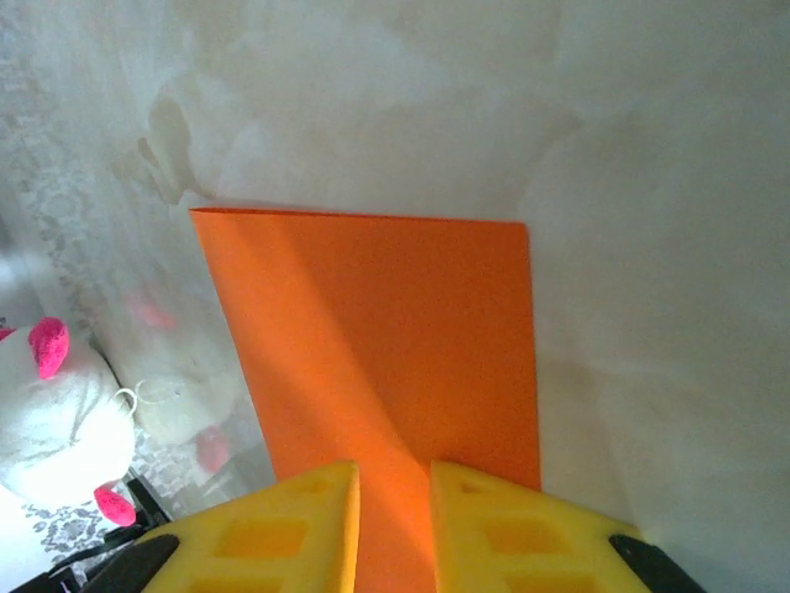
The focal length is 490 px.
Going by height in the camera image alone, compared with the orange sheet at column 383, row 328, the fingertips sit lower.
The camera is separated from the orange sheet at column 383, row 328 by 9 centimeters.
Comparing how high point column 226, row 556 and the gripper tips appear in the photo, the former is lower.
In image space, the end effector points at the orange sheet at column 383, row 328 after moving up.
